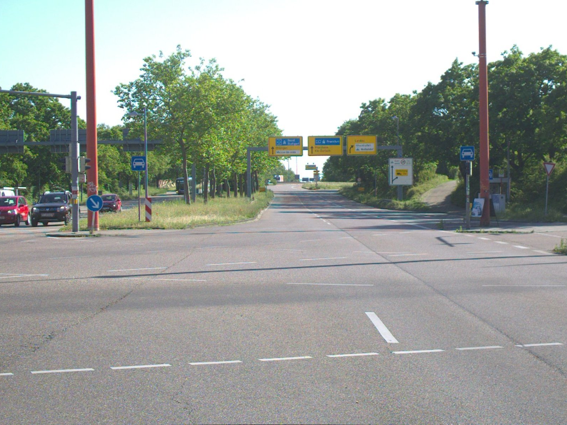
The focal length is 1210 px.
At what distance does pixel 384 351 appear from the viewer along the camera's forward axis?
12.0 meters

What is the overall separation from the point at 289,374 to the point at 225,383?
720mm

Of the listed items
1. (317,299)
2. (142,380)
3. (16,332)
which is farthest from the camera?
(317,299)

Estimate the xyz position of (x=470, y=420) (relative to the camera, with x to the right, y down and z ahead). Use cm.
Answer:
(130, 144, 848)

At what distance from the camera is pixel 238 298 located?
57.7 feet

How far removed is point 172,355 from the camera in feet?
38.4

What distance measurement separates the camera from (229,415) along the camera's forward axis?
8.55 meters

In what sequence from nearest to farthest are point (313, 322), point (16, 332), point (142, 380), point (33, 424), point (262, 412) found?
point (33, 424) < point (262, 412) < point (142, 380) < point (16, 332) < point (313, 322)

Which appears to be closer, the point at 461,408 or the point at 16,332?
the point at 461,408

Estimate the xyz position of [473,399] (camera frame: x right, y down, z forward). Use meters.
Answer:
(1.46, 1.43, 9.34)

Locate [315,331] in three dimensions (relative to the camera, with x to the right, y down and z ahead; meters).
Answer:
(0.36, 1.32, 13.59)

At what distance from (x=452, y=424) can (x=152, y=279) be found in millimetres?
13365

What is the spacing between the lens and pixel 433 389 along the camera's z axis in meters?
9.71

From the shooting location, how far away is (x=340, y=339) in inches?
510

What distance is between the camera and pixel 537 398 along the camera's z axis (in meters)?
9.37

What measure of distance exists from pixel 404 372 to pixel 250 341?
105 inches

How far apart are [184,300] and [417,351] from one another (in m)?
5.87

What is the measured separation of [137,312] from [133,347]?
10.4ft

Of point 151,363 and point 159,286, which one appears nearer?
point 151,363

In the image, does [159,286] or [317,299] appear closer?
[317,299]

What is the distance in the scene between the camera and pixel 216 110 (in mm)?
79896

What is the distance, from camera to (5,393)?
9474 millimetres

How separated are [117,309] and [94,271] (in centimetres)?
718
